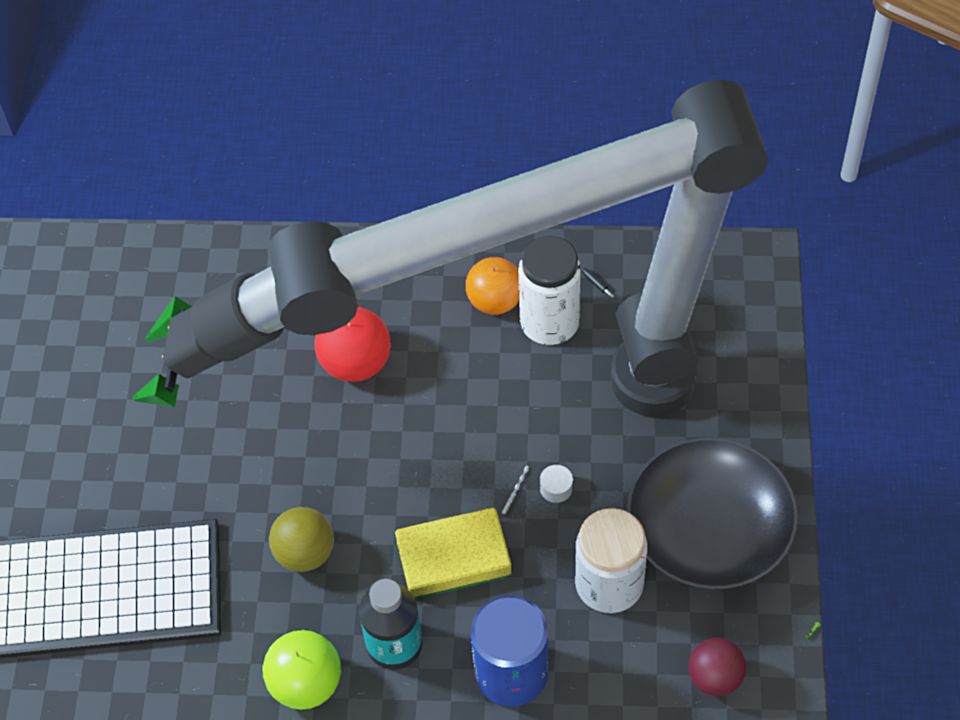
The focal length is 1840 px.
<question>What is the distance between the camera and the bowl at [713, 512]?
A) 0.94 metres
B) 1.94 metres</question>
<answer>B) 1.94 metres</answer>
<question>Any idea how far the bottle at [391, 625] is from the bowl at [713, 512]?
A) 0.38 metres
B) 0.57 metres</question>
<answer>A) 0.38 metres</answer>
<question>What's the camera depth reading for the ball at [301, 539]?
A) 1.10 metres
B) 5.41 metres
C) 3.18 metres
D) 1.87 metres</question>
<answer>D) 1.87 metres</answer>
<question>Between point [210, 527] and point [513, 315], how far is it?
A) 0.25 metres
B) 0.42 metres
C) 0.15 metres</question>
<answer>B) 0.42 metres</answer>
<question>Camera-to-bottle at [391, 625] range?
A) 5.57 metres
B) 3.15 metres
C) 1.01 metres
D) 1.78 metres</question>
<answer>D) 1.78 metres</answer>
